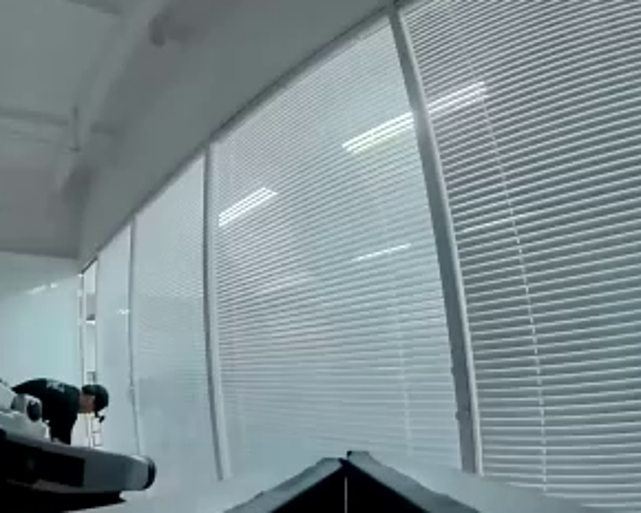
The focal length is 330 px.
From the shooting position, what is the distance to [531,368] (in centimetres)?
63.3

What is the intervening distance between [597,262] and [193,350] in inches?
64.34

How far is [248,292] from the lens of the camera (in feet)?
4.335

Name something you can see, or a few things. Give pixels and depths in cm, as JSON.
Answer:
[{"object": "blinds", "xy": [639, 239], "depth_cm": 51.7}]

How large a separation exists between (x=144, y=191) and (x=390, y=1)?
182.5 cm

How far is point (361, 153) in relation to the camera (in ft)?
3.424

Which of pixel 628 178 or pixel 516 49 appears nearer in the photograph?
pixel 628 178

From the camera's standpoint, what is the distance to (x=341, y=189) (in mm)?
1075

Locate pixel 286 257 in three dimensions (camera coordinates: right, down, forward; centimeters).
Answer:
(-12.4, 0.3, 120.2)

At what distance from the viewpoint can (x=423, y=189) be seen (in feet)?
2.898

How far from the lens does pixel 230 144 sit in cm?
157.0

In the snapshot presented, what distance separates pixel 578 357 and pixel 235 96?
1575mm

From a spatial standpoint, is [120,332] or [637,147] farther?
[120,332]

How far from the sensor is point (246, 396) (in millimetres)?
1254

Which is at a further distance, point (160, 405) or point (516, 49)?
point (160, 405)

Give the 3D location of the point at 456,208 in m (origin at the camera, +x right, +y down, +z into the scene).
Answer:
(0.349, -0.128, 0.818)

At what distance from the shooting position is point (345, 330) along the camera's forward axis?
0.987 m

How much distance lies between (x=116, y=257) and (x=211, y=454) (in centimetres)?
195.6
